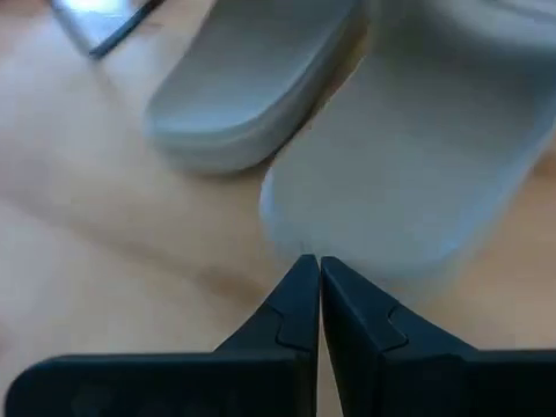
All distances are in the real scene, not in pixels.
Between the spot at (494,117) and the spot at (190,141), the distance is 14.1 centimetres.
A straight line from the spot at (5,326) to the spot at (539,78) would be 28.1 centimetres long.
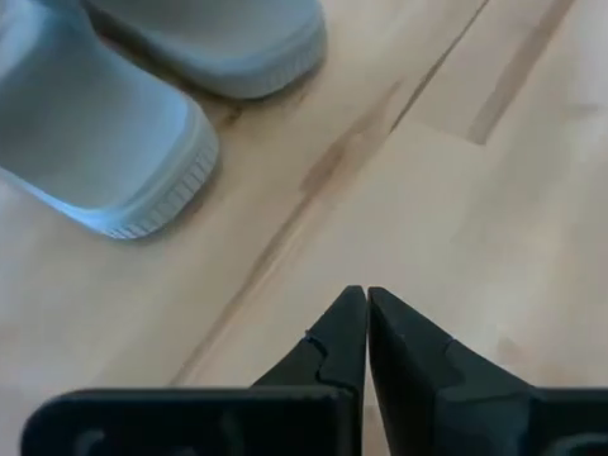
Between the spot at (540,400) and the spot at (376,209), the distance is 18.4 centimetres.
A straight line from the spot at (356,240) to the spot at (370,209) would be 2.0 centimetres long.
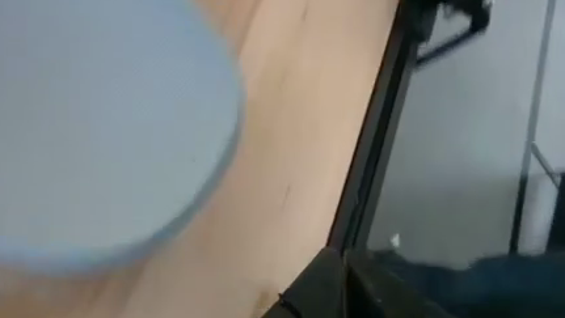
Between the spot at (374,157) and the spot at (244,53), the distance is 7.9 centimetres.
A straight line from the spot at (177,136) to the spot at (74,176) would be 3.8 centimetres long.
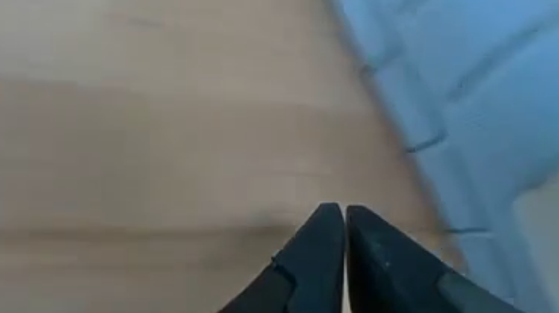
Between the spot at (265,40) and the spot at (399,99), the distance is 4.0 centimetres.
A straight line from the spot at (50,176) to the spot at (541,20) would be 11.3 centimetres long.
